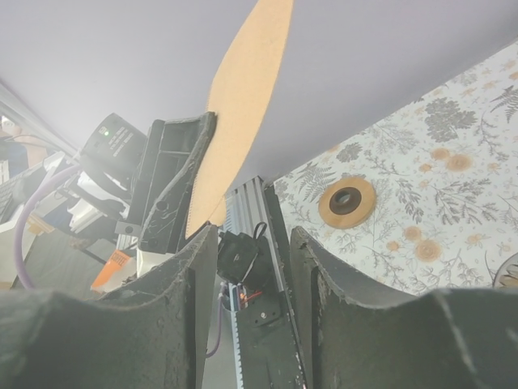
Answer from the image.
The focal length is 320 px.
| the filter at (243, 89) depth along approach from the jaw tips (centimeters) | 5.8 |
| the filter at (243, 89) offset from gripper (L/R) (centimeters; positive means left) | 0.4 |
